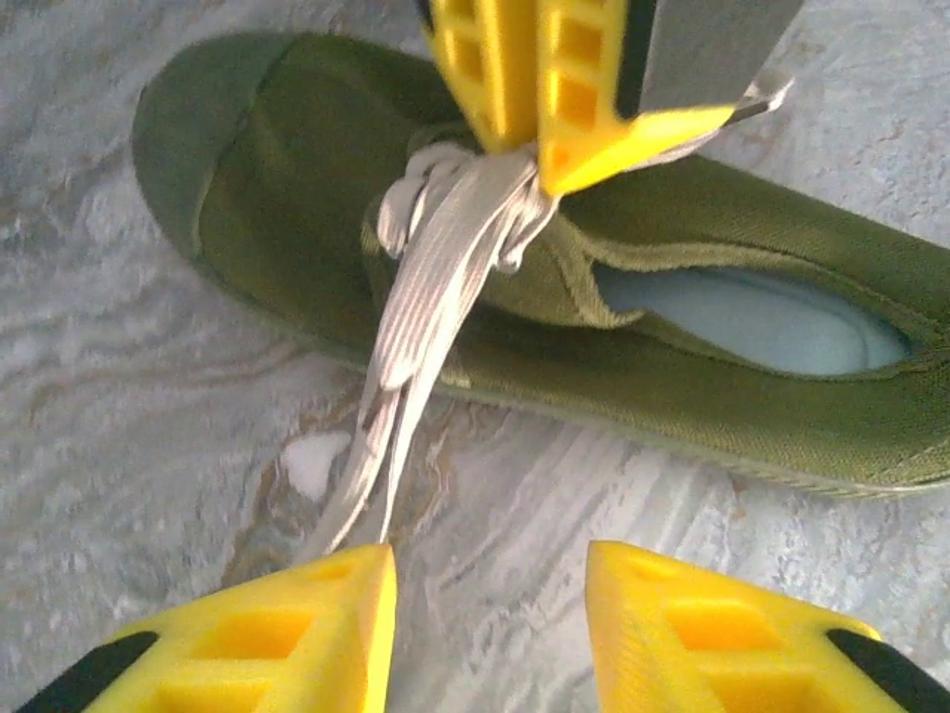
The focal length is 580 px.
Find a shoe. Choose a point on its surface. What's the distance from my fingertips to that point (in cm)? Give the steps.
Where the fingertips would meet: pixel (490, 576), depth ~ 9.3 cm
Shoe: pixel (693, 308), depth ~ 15.5 cm
Forward = object depth - fingertip depth = 15.5 - 9.3 = 6.2 cm
Right of the fingertips ~ 5.5 cm
Down from the fingertips ~ -4.8 cm
Total distance = sqrt(forward**2 + right**2 + down**2) = sqrt(6.2**2 + 5.5**2 + (-4.8)**2) = 9.6 cm
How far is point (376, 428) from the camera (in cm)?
15.2
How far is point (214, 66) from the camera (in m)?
0.18
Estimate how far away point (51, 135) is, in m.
0.22
